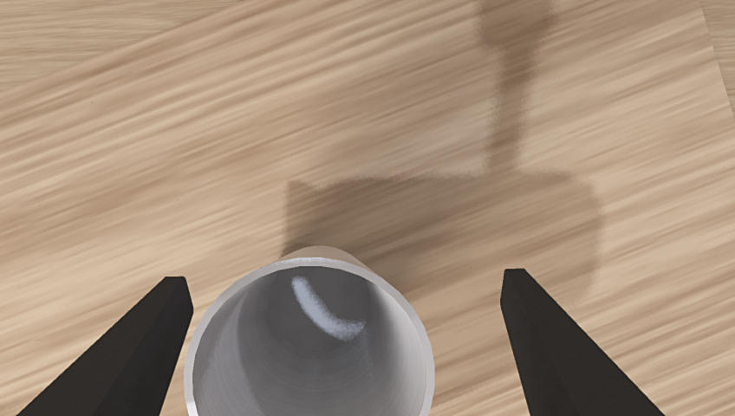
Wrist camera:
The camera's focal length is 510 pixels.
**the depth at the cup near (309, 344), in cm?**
28.3 centimeters

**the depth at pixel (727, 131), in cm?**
29.2 centimeters

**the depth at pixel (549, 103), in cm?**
28.4 centimeters

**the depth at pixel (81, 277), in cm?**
27.6 centimeters

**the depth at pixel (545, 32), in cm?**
28.0 centimeters

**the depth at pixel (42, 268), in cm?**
27.4 centimeters

